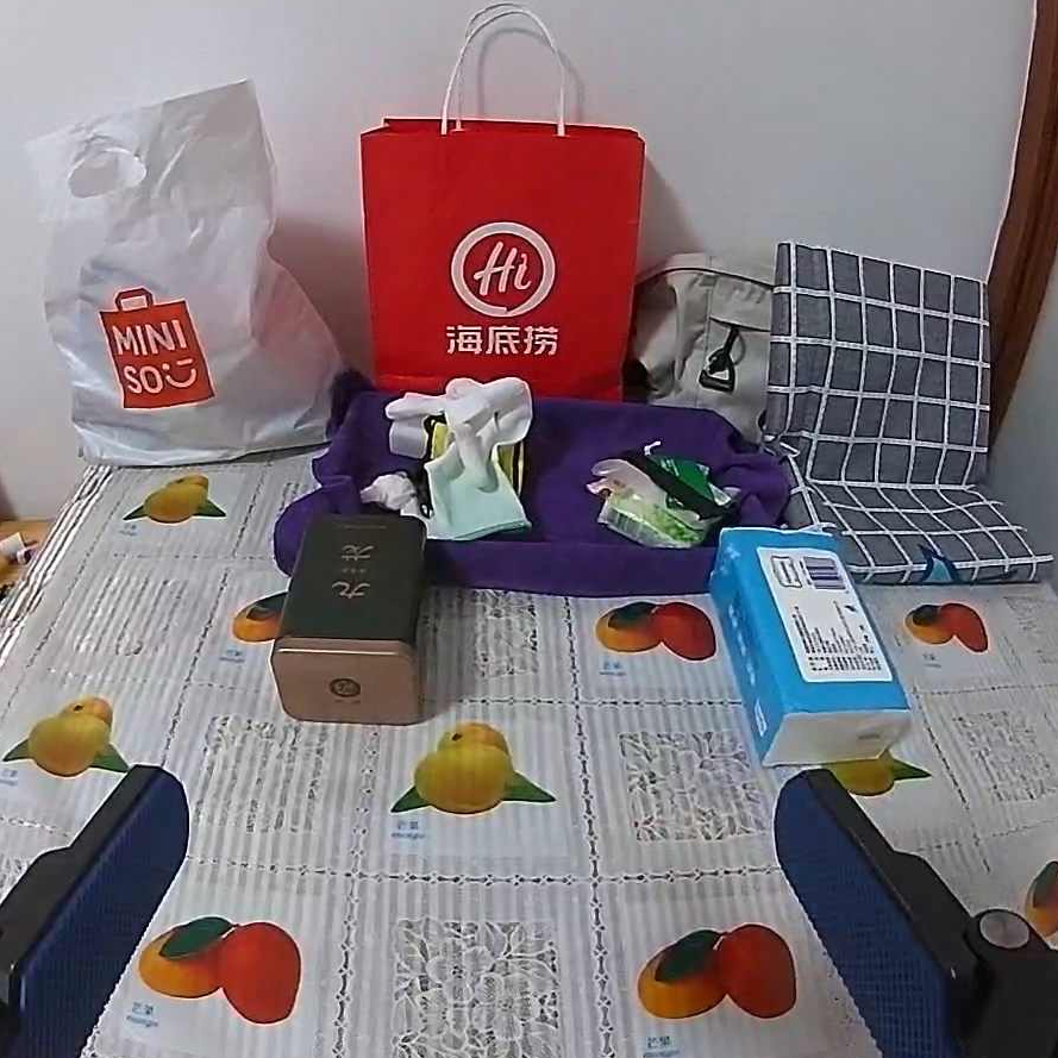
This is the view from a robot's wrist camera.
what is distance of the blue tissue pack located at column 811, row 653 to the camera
15.6 inches
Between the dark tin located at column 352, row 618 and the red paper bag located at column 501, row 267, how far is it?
13.2 inches
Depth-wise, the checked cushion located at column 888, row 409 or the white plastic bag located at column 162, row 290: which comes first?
the white plastic bag
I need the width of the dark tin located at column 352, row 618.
3.1 inches
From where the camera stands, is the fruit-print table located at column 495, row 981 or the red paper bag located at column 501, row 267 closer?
the fruit-print table
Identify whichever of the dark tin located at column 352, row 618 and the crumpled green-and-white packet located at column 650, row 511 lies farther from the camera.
the crumpled green-and-white packet
